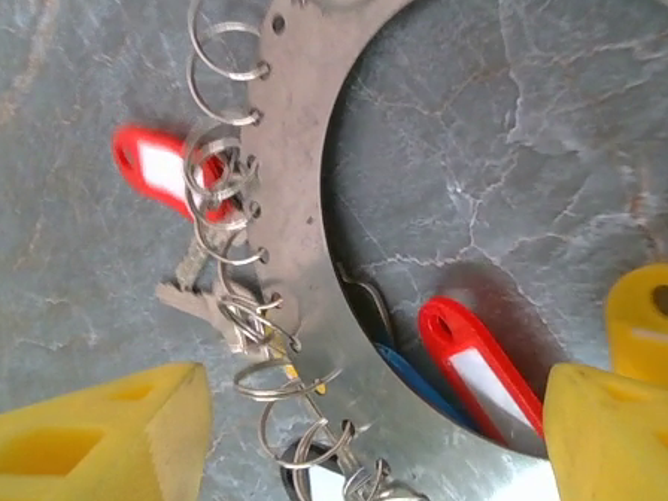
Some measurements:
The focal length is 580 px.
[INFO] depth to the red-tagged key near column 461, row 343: 11.6 cm
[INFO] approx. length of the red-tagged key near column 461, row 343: 3.4 cm
